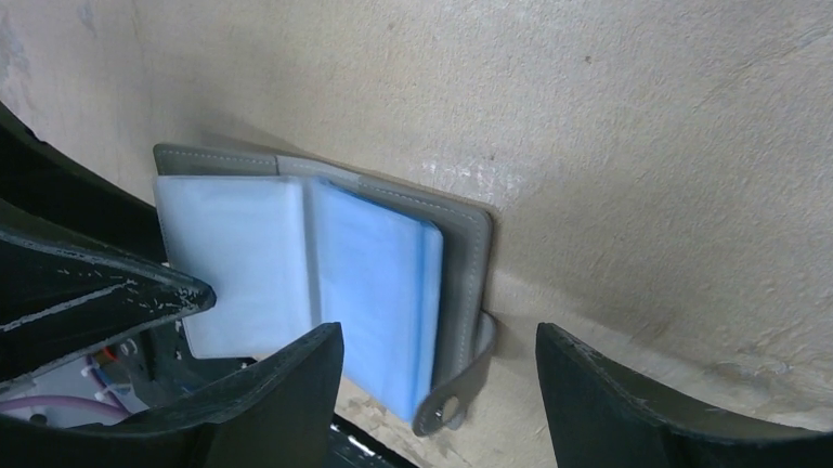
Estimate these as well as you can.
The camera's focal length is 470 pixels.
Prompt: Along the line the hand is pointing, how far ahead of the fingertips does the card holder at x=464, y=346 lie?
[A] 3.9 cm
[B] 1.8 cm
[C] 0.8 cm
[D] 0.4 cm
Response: B

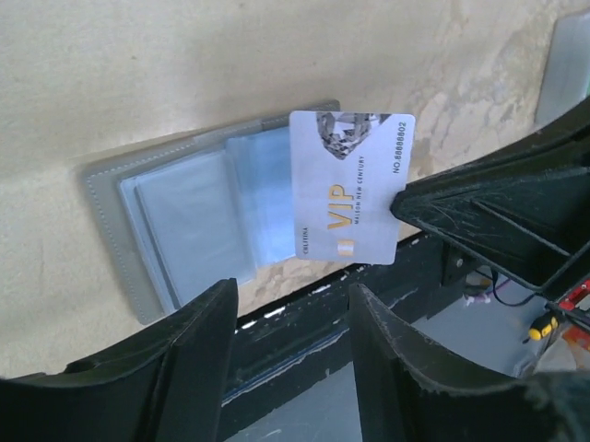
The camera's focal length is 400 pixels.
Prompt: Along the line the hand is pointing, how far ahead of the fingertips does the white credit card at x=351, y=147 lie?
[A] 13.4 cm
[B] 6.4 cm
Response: B

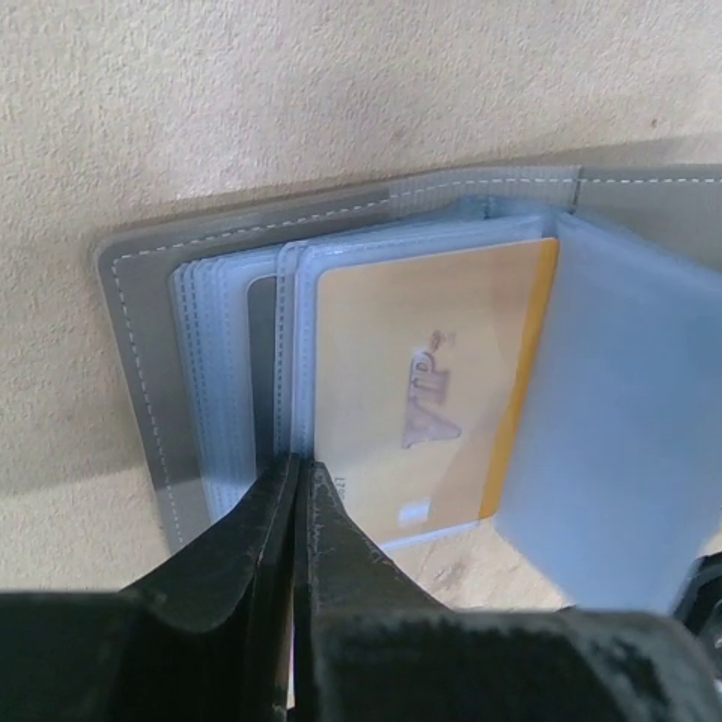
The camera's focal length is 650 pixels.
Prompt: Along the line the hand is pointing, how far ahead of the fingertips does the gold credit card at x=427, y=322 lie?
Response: 1.5 cm

